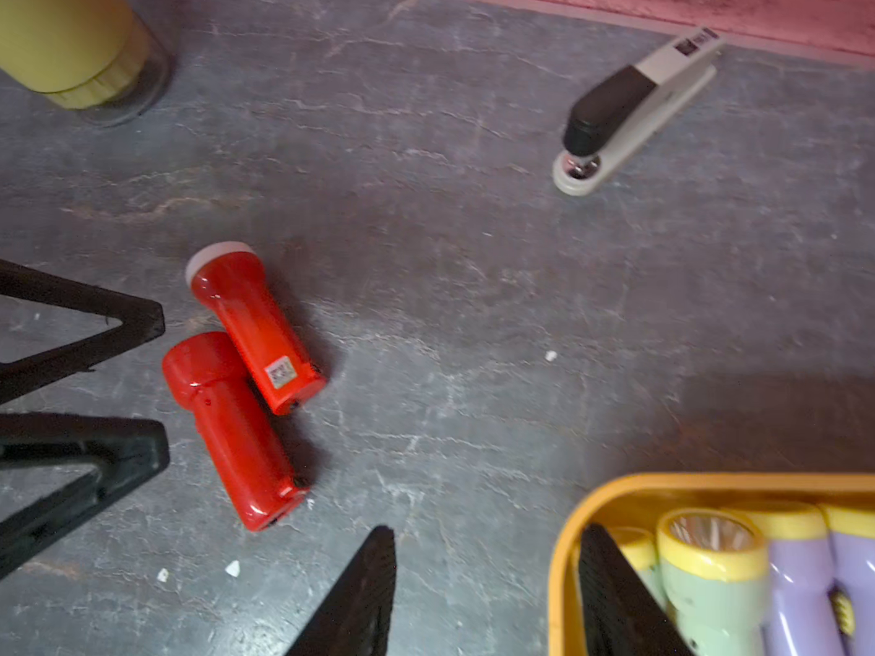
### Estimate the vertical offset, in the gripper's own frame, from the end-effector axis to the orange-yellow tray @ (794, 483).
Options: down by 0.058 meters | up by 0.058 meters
down by 0.058 meters

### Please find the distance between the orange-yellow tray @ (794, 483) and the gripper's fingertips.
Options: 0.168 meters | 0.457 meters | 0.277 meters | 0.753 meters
0.168 meters

